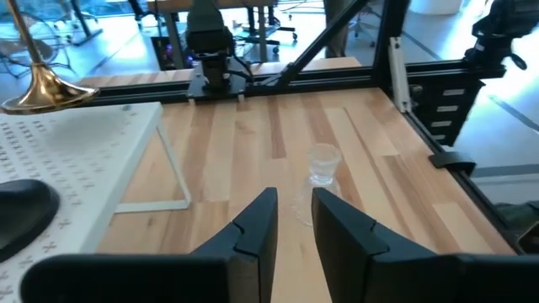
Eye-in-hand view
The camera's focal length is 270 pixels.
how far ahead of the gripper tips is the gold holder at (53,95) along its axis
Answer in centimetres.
16.9 centimetres
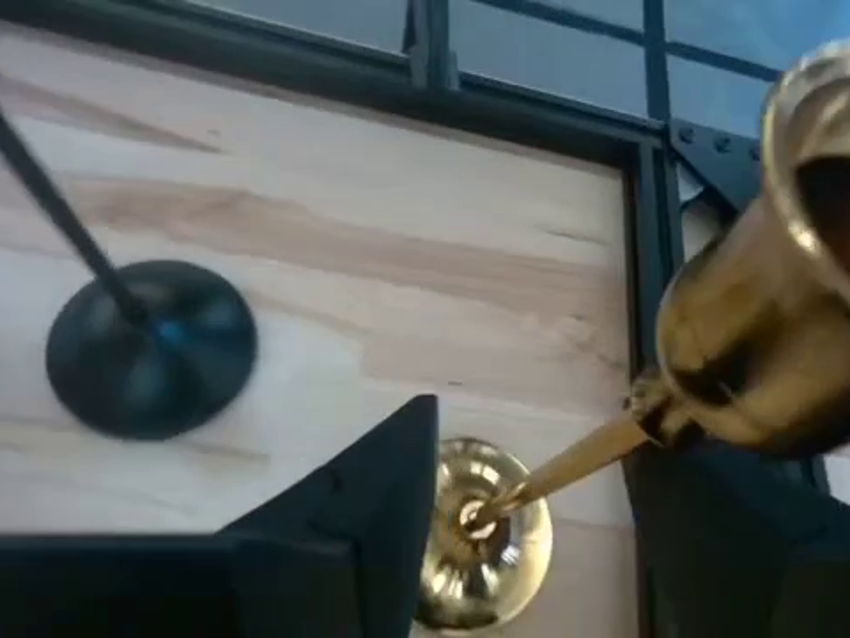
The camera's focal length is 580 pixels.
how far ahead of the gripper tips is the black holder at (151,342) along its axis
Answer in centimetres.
9.2 centimetres
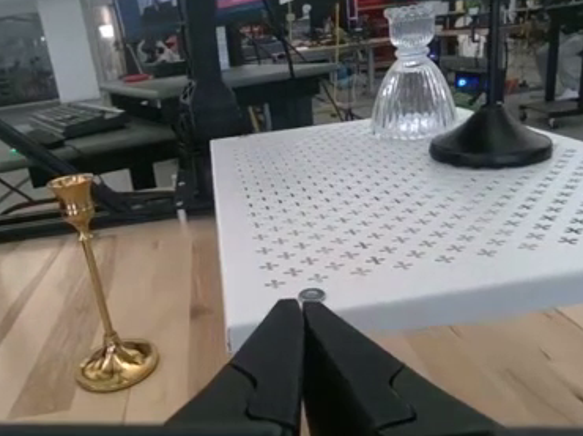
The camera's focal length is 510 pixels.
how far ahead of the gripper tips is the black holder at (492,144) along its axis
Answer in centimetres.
20.2 centimetres
